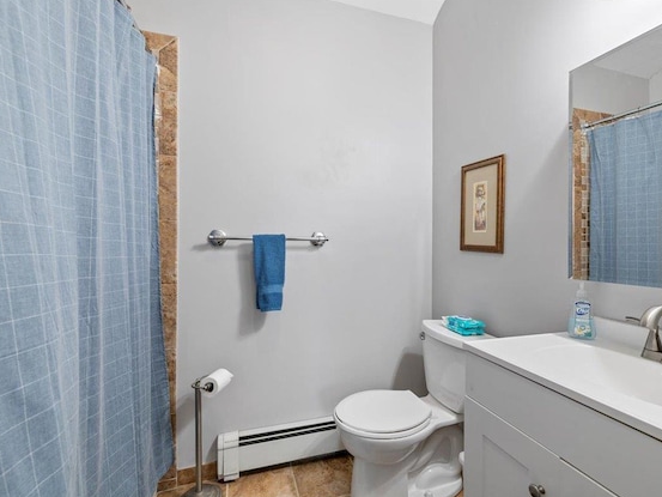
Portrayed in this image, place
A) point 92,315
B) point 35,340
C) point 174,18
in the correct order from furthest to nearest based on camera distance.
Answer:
point 174,18 > point 92,315 > point 35,340

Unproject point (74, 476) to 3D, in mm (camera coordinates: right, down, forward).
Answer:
(-585, 521, 762)

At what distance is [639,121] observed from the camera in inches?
37.4

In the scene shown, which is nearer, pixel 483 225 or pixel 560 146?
pixel 560 146

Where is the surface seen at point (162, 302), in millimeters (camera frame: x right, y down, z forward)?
(-784, 250, 1530)

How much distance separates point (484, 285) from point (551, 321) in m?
0.36

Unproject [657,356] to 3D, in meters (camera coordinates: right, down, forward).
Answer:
(0.89, 0.29, 0.84)

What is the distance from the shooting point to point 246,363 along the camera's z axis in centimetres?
166

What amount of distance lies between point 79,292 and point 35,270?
0.91 ft

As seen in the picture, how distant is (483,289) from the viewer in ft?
5.11

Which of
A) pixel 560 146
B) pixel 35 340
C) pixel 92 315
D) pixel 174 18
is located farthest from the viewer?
pixel 174 18

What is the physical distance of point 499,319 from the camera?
57.3 inches

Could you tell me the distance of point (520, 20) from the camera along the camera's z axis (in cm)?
135

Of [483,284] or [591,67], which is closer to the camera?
[591,67]

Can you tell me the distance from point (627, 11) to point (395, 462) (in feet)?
5.90

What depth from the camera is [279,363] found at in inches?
67.2

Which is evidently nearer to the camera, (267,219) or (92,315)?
(92,315)

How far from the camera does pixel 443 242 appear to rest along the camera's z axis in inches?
73.2

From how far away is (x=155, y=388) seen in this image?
57.0 inches

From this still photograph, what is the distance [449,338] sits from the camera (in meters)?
1.40

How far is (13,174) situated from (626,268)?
1582mm

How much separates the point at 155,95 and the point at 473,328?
1815mm

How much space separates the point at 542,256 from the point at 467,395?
0.66 meters
